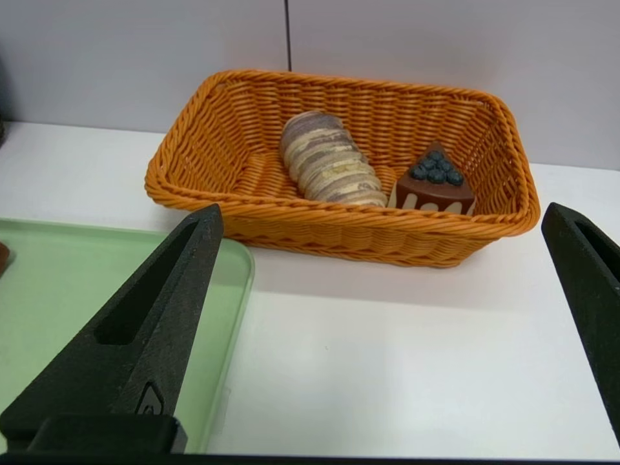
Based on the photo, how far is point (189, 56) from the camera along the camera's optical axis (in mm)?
443

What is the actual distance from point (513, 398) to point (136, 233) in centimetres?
33.9

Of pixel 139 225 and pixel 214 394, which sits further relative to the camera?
pixel 139 225

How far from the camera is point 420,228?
288 millimetres

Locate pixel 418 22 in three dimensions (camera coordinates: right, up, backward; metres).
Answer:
(0.101, 0.196, -0.382)

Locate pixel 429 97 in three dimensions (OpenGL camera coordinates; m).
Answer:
(0.121, 0.136, -0.412)

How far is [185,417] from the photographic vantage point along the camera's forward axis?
285mm

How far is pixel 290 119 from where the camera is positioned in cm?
42.1

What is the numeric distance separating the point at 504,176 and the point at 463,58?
13.6cm

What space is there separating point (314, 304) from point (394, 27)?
0.874ft

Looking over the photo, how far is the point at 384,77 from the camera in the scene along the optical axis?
16.65 inches

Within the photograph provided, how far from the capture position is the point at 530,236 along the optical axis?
15.51 inches

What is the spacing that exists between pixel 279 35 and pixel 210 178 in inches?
6.15

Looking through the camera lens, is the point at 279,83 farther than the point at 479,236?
Yes

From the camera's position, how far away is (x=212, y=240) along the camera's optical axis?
11.3 cm

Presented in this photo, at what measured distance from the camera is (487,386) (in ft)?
0.964

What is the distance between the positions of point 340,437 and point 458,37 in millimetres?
360

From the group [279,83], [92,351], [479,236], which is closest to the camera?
[92,351]

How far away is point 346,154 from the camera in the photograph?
0.380 metres

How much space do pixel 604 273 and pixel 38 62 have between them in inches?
22.05

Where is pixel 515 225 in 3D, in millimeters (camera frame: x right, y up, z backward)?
(144, 5, -283)

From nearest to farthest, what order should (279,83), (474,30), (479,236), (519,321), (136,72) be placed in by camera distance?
1. (479,236)
2. (519,321)
3. (474,30)
4. (279,83)
5. (136,72)

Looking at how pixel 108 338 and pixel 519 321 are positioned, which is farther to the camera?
pixel 519 321
